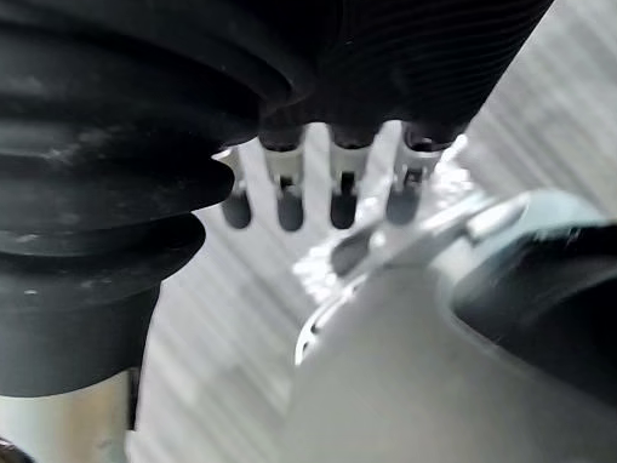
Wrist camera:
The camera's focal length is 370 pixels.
the point at (x=588, y=447) or the point at (x=28, y=198) nearer to camera
Reply in plain English.
=> The point at (x=28, y=198) is the nearer one.
How much distance separates the camera from the point at (x=354, y=423)? Reply in plain English.
=> It's 149 mm away.
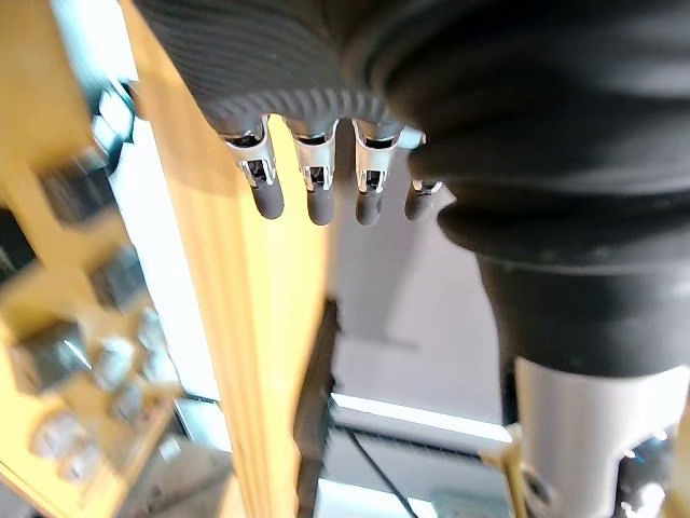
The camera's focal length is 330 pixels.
the point at (x=84, y=491) or the point at (x=547, y=454) nearer to camera
Reply in plain English.
=> The point at (x=547, y=454) is the nearer one.
How much distance separates the camera from the point at (x=643, y=457)? Reply in plain English.
=> It's 63 mm away.
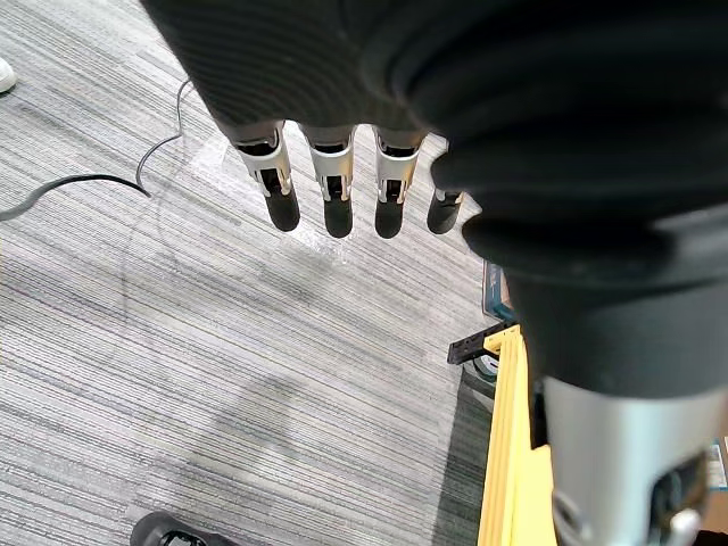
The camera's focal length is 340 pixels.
the point at (x=173, y=162) or the point at (x=178, y=428) nearer to camera
Reply in plain English.
=> The point at (x=178, y=428) is the nearer one.
How much distance separates the camera from the point at (x=543, y=414)? Reply in plain English.
=> It's 70 mm away.
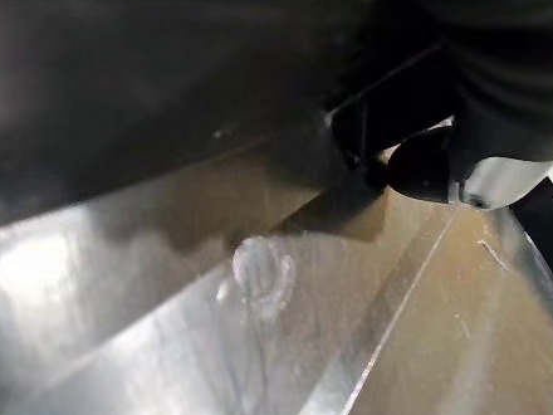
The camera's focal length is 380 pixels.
the point at (x=123, y=94) or the point at (x=230, y=260) nearer to camera
Reply in plain English.
=> The point at (x=123, y=94) is the nearer one.
How much distance separates the camera from the point at (x=410, y=272)? Reply in plain English.
=> It's 109 mm away.
